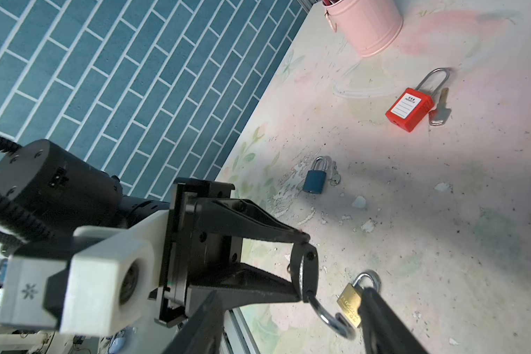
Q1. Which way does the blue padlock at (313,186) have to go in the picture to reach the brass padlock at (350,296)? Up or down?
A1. down

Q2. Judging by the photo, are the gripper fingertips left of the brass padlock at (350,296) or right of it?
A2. left

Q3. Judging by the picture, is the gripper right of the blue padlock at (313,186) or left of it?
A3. left

